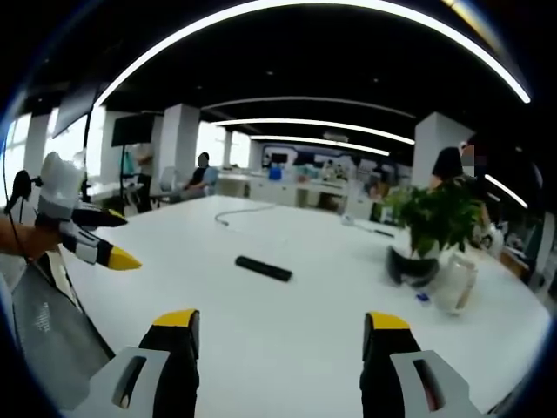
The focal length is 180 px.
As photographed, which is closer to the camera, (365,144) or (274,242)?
(274,242)

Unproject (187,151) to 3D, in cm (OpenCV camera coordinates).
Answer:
(-207.1, -162.1, 353.4)

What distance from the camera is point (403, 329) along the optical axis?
7.1cm

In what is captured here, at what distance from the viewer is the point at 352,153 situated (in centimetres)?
495.5

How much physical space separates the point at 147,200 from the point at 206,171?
984 mm

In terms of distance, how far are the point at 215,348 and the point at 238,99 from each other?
4.178 m

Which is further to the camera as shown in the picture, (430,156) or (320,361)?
(430,156)

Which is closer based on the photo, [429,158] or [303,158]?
[429,158]

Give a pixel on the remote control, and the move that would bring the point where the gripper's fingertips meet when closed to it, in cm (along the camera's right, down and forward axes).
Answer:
[264,268], offset (-5.0, 5.3, 31.3)

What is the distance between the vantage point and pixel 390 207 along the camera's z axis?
0.547 meters

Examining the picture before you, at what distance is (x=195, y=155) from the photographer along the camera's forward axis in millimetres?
3771

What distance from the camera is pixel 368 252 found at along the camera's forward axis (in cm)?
61.0

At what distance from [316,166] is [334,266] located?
5.014 meters

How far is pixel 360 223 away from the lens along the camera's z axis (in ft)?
3.314

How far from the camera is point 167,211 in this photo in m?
0.852

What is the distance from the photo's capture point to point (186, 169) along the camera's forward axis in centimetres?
364.2

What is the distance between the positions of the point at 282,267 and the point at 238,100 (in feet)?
13.021

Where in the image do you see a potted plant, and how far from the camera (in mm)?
[431,228], 385 mm

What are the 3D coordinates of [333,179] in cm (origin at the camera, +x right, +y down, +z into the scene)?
(150.3, -124.5, 491.4)

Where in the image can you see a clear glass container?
(456,283)
